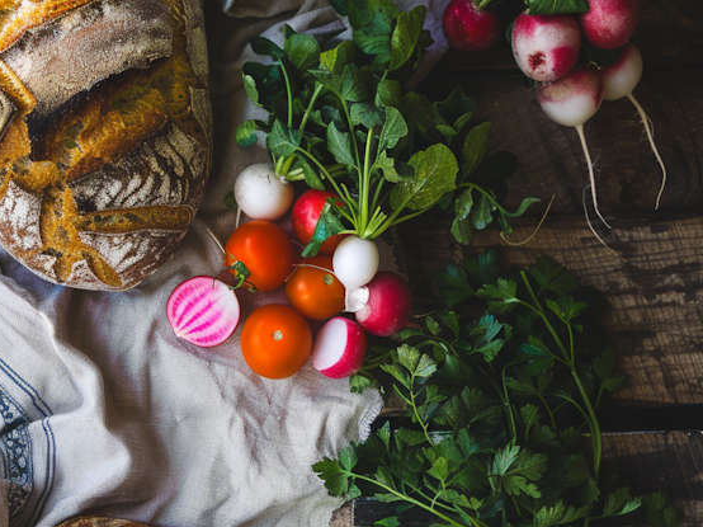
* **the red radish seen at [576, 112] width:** 0.03 meters
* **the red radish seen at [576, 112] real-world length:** 0.11 meters
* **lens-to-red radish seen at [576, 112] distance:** 0.56 meters
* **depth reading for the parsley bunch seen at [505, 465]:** 0.51 meters
